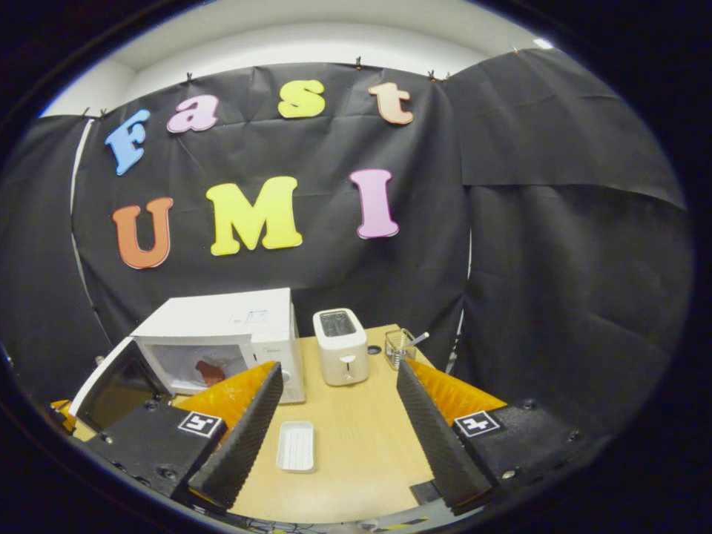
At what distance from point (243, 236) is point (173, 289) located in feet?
1.267

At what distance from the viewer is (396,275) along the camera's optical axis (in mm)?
999

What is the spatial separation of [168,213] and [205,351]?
61.4cm

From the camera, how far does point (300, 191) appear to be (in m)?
0.854

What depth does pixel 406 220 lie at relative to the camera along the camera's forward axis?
0.959m

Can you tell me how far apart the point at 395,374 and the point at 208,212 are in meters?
0.922

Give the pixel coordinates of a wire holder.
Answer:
[400,347]

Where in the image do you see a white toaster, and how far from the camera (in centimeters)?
(340, 346), 54.1 centimeters

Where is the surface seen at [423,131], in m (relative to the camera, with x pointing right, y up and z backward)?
(0.327, 0.697, -0.886)

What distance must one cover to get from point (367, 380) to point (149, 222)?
1014 mm

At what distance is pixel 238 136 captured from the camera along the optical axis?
0.716m

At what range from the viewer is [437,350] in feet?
3.898

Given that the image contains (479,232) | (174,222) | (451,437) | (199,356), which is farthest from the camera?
(479,232)

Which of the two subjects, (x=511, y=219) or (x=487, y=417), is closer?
(x=487, y=417)

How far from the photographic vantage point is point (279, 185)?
830 millimetres

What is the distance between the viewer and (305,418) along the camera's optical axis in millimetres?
448

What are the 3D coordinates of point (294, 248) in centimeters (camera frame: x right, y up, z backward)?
(-23.6, 8.0, -88.6)

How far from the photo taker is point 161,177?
2.065 ft

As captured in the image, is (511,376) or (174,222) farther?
(511,376)
